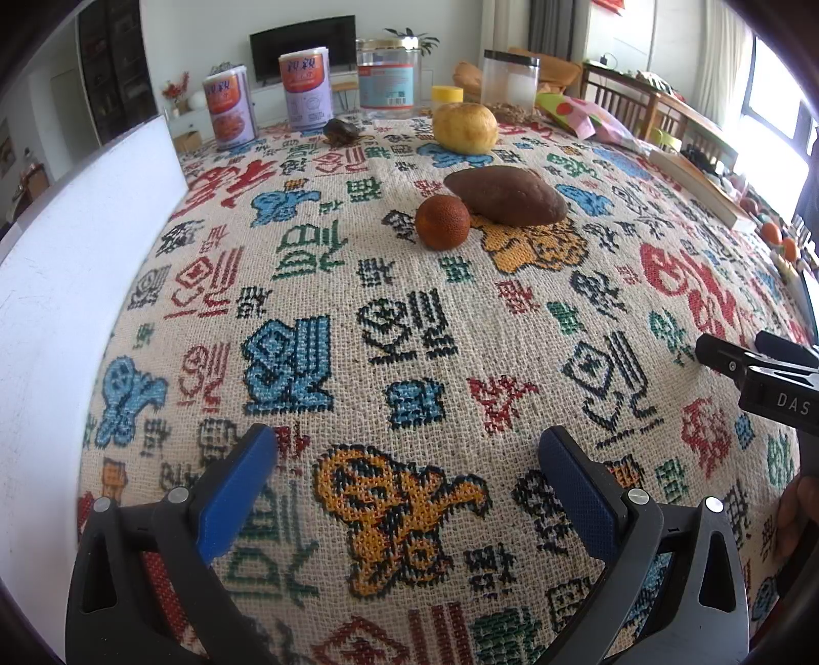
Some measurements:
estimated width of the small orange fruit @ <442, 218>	3.0 centimetres
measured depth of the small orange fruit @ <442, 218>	15.9 centimetres
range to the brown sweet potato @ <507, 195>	17.2 centimetres
